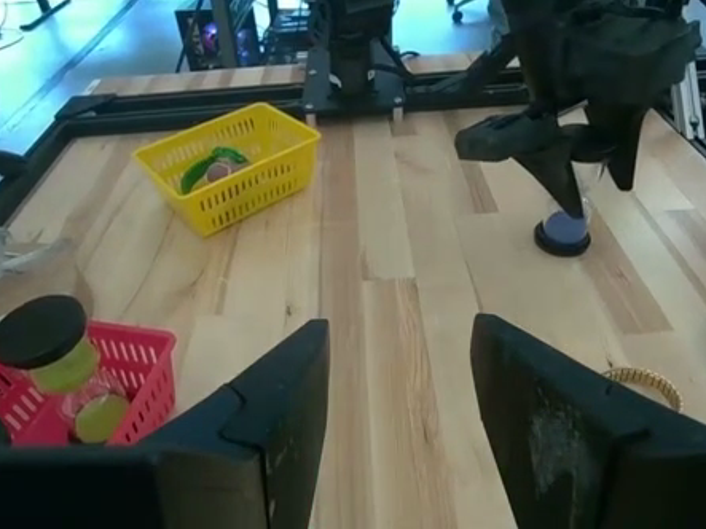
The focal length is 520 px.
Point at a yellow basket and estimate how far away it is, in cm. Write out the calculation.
Pixel: (289, 152)
Edge pixels: (165, 196), (306, 126)
Size in the image = sqrt((306 - 165)**2 + (196 - 126)**2) = 157 px
True size ~ 15.5 cm
Distance = focal length * true size / size in the image = 520 * 15.5 / 157 = 51.3 cm
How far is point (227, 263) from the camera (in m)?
0.450
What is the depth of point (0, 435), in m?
0.220
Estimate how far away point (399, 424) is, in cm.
32.4
